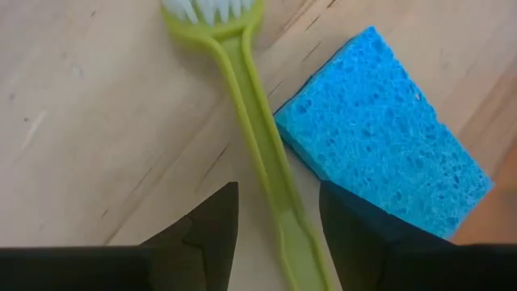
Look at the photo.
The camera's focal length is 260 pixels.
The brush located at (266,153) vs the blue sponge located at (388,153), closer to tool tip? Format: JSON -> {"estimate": "brush"}
